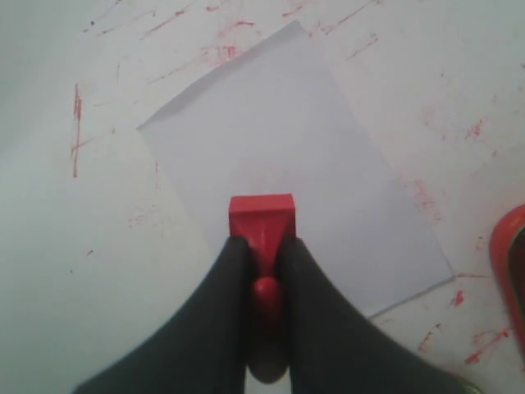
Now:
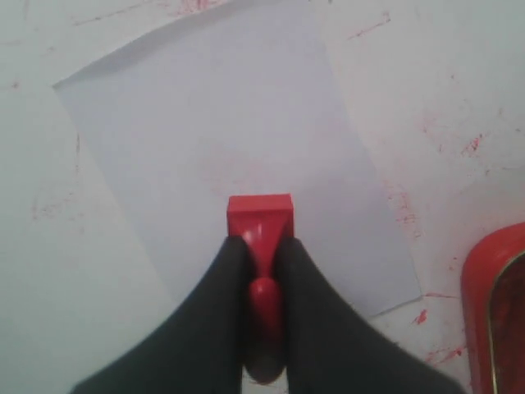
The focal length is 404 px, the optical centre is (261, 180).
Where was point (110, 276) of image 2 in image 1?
[183, 268]
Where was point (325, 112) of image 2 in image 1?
[335, 119]
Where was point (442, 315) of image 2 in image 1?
[480, 295]
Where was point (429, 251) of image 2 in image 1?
[453, 232]
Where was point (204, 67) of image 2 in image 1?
[238, 99]
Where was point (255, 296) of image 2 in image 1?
moved
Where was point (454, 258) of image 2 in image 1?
[480, 237]
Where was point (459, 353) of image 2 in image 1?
[506, 334]
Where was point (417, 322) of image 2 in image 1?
[455, 303]
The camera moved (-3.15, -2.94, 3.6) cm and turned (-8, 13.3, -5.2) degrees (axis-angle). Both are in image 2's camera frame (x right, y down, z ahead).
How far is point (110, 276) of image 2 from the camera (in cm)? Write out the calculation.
In image 1: (183, 268)
Lens distortion: small
Without the rotation = (183, 268) rotated by (8, -13.3, 5.2) degrees = (76, 202)
Shift in y = 202 − 276 = -74 px
Pixels from centre = 202 − 180 = 22 px
Depth = (focal length × move down − pixels from centre × move ahead) / shift = (404 × (-2.94) − 22 × 3.6) / (-74) = (-1187.76 − 79.2) / (-74) = -1266.96 / (-74) = 17.1 cm
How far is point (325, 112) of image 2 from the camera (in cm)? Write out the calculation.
In image 1: (335, 119)
Lens distortion: small
Without the rotation = (335, 119) rotated by (8, -13.3, 5.2) degrees = (249, 64)
Shift in x = 249 − 325 = -76 px
Pixels from centre = 249 − 261 = -12 px
Depth = (focal length × move right − pixels from centre × move ahead) / shift = (404 × (-3.15) − (-12) × 3.6) / (-76) = (-1272.6 − (-43.2)) / (-76) = -1229.4 / (-76) = 16.2 cm
